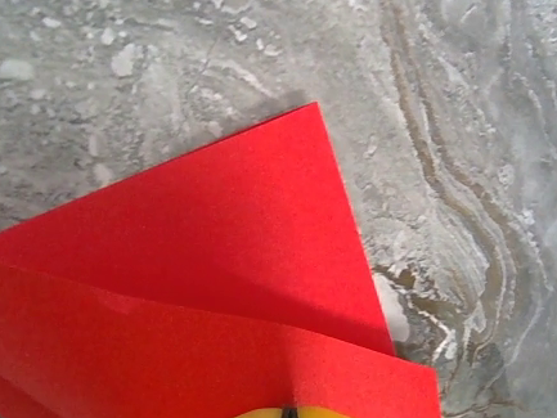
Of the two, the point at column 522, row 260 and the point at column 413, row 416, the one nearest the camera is the point at column 413, row 416.
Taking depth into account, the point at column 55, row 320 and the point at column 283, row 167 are 1.8 inches apart.
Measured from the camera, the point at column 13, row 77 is 2.9 inches away.
